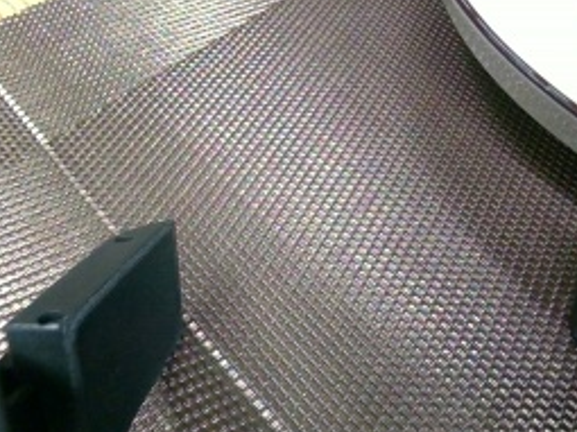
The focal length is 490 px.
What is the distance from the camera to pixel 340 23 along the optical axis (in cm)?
14.4

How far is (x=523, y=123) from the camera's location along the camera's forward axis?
124 millimetres

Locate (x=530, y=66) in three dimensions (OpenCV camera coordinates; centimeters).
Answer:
(4.4, -2.7, 8.7)

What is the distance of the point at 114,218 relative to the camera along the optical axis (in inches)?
4.68

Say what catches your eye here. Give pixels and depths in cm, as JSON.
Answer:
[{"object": "plate", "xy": [571, 102], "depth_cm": 8.4}]

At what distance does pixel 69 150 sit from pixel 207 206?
4.0cm

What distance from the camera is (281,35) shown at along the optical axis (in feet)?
0.47

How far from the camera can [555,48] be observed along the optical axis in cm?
12.2

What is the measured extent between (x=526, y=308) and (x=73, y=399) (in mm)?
87

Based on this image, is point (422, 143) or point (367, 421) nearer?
point (367, 421)

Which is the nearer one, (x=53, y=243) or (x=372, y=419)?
(x=372, y=419)

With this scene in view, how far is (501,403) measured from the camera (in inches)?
3.65

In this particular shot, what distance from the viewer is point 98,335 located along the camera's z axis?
6.6 centimetres

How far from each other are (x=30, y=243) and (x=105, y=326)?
6.1 cm

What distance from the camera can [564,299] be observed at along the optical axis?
101mm

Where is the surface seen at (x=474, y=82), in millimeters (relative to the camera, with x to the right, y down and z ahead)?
(51, -36, 131)

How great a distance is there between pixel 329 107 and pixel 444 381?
0.07 metres
